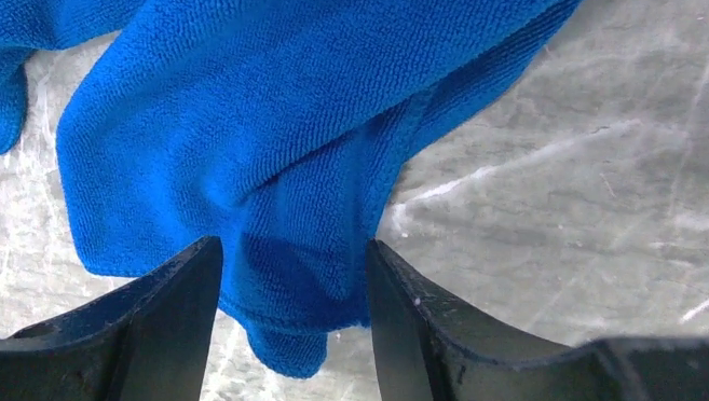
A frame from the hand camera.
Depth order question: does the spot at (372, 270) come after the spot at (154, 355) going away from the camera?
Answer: yes
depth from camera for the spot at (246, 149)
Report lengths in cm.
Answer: The depth is 14.4 cm.
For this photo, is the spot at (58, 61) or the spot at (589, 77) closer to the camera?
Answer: The spot at (589, 77) is closest.
